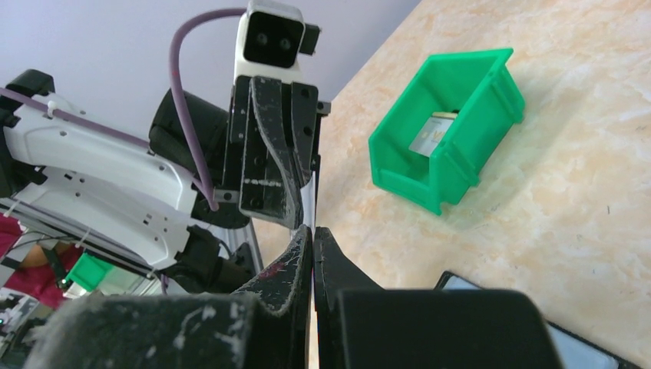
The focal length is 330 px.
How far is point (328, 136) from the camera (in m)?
0.681
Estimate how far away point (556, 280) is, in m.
0.268
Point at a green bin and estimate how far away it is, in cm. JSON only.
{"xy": [462, 84], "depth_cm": 41.5}
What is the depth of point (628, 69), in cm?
32.1
